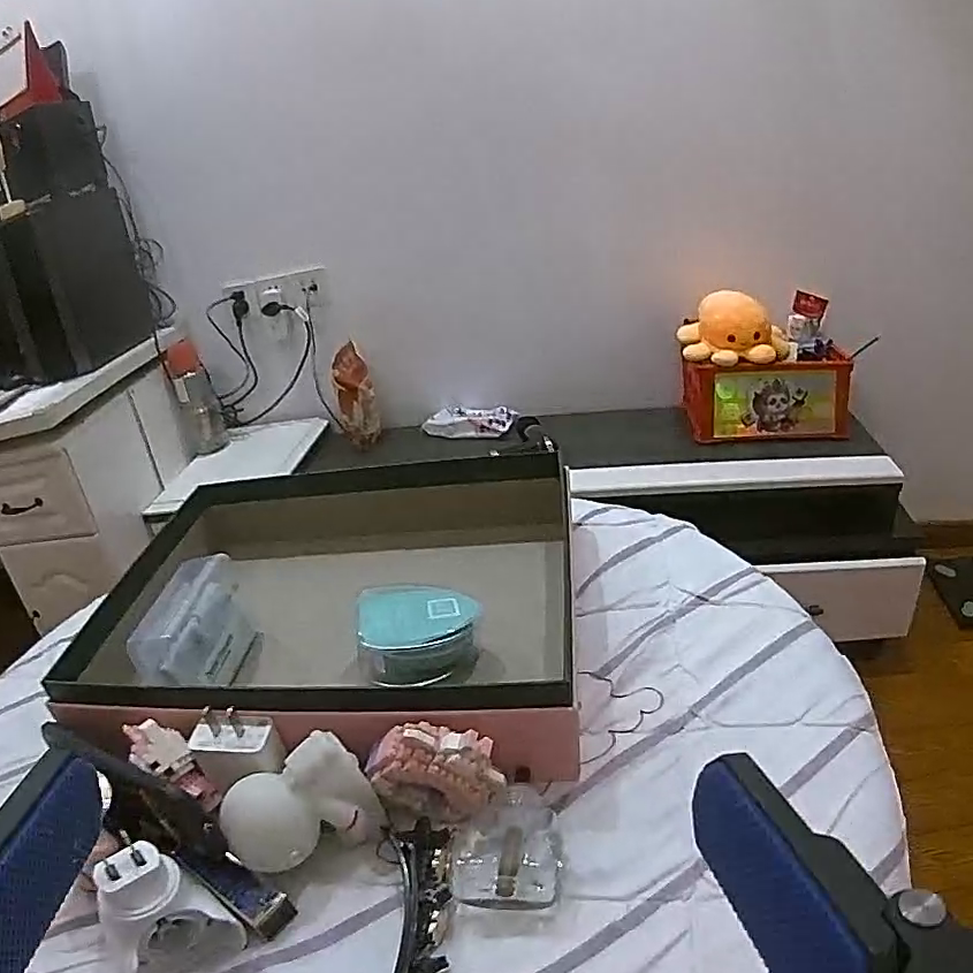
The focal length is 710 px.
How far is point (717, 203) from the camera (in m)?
1.19
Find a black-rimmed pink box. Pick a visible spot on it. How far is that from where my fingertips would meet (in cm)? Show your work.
Where the fingertips would meet: pixel (397, 755), depth ≈ 12.9 cm
Black-rimmed pink box: pixel (485, 531), depth ≈ 50.5 cm
Ahead = object depth - fingertip depth = 50.5 - 12.9 = 37.6 cm
Right of the fingertips ≈ 6.5 cm
Down from the fingertips ≈ -5.6 cm
Total distance = √(ahead² + right² + down²) = √(37.6² + 6.5² + (-5.6)²) = 38.6 cm
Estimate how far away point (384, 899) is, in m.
0.27
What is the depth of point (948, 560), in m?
1.34
